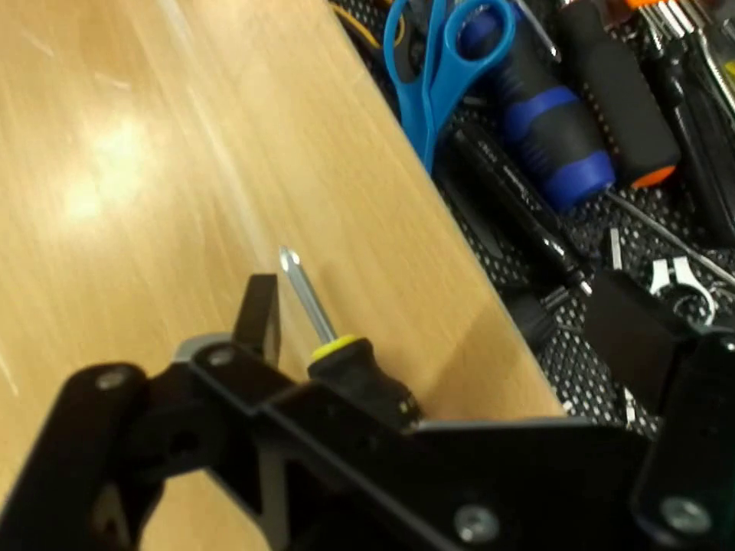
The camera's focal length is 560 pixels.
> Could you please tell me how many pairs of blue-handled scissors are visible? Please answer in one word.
One
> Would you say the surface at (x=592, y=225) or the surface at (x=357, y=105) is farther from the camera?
the surface at (x=592, y=225)
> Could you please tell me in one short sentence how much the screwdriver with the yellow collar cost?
I'm sorry, but I can't tell its price from the photo.
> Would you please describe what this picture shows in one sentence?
The picture shows a black gripper over a light wooden surface with a small black-and-yellow screwdriver on it, beside a collection of assorted hand tools on a dark, perforated-looking surface.
